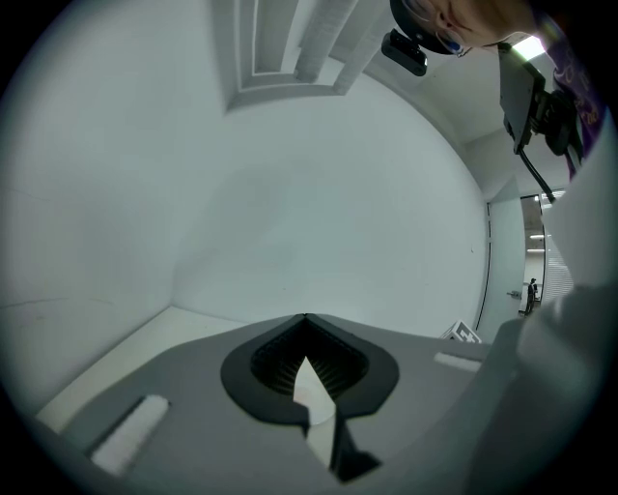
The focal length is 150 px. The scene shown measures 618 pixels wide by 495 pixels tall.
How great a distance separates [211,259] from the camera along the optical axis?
451 millimetres

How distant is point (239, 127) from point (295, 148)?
0.26m

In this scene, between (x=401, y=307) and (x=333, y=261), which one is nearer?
(x=333, y=261)

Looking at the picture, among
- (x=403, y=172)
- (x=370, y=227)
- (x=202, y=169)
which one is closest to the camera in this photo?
(x=202, y=169)

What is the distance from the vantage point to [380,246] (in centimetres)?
63.6

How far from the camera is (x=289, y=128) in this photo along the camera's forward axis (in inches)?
20.93

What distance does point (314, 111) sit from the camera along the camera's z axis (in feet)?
1.86

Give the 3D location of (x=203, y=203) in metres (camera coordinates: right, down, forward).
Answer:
(-0.379, -0.154, 0.446)

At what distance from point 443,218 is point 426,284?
20.01 inches

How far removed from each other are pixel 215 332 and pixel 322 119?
973mm

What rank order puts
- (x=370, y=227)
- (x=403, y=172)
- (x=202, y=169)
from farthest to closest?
(x=403, y=172)
(x=370, y=227)
(x=202, y=169)

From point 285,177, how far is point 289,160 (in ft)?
0.27

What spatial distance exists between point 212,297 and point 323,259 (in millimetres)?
429

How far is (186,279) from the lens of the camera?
422 millimetres

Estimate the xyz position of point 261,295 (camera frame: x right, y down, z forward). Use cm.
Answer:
(-17.1, 17.5, 49.2)

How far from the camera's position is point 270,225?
1.673ft

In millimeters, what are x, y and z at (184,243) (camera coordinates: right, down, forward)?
(-439, -11, 425)

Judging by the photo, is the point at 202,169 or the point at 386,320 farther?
the point at 386,320

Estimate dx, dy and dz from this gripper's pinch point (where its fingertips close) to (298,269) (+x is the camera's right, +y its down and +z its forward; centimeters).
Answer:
(-4.5, 3.1, 42.3)

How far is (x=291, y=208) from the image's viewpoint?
1.737ft

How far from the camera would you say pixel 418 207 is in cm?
72.9

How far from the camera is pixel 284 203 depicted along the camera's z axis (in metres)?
0.52

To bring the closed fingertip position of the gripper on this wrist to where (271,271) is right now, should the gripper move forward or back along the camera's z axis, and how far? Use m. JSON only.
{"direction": "forward", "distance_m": 0.396}

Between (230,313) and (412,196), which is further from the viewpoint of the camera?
(412,196)

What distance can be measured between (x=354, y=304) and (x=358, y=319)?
8.4 centimetres

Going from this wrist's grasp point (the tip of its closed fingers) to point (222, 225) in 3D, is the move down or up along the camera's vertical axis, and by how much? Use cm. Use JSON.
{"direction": "up", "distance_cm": 12.6}

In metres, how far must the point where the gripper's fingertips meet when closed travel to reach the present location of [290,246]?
0.43
